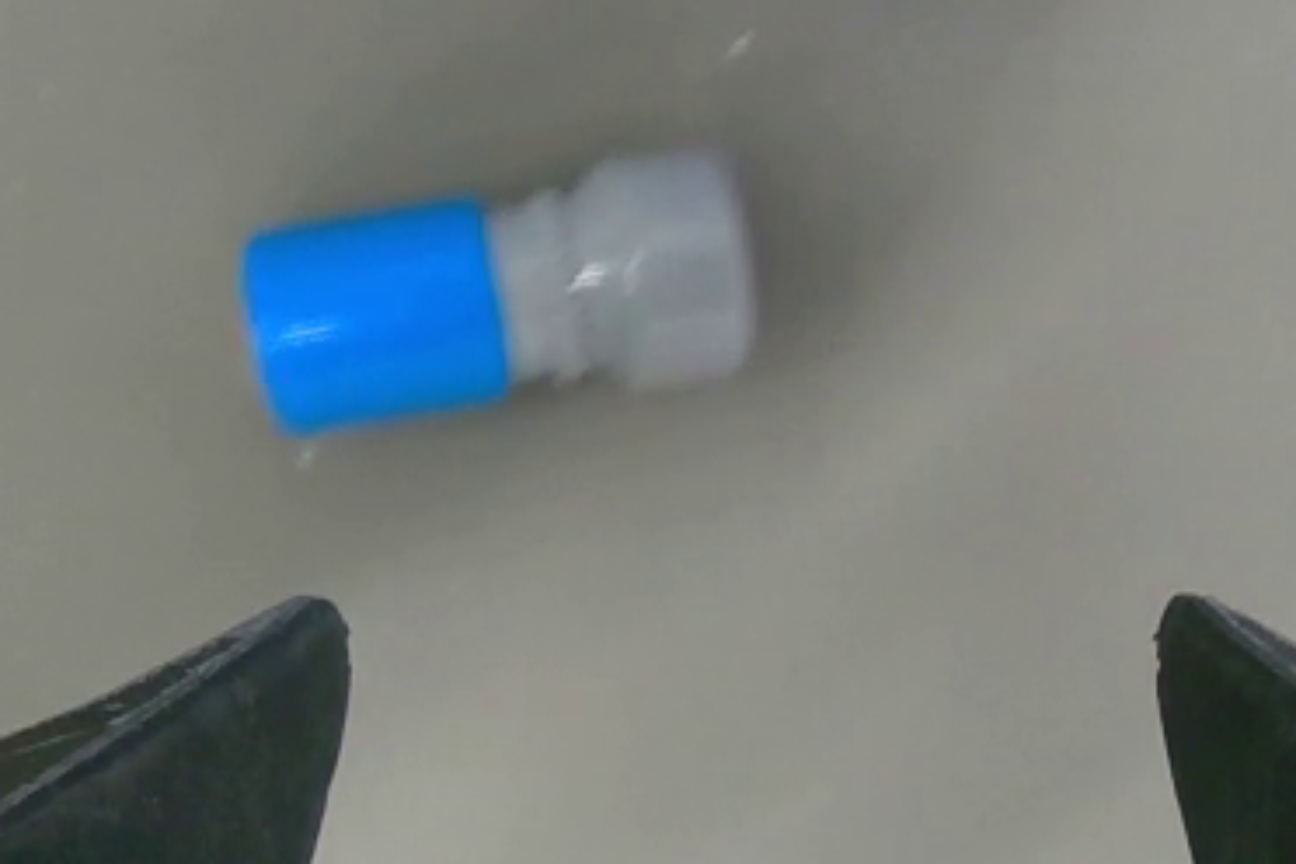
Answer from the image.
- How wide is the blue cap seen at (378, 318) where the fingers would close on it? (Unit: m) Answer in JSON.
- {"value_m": 0.031}
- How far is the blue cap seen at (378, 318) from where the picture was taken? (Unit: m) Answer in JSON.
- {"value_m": 0.174}
